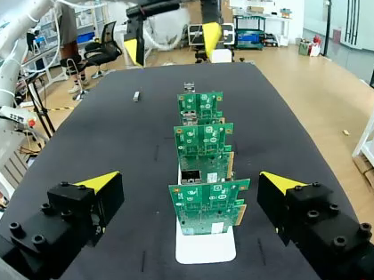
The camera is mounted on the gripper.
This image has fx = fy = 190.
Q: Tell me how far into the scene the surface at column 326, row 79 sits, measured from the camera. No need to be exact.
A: 2.2 m
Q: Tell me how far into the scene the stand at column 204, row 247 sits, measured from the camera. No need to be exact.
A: 0.2 m
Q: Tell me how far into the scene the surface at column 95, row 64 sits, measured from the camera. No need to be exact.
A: 2.2 m
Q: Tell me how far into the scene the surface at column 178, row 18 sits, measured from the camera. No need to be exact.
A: 3.3 m
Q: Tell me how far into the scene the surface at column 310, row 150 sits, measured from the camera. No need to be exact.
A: 0.3 m
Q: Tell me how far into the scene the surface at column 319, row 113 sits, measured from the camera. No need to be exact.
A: 1.6 m
